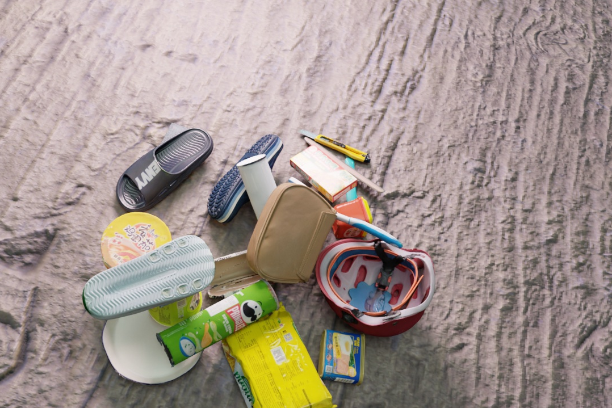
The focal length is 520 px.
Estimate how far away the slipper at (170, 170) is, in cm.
119.0
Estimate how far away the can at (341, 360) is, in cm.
106.4
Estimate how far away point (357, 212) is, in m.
1.159
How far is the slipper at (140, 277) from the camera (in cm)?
89.9
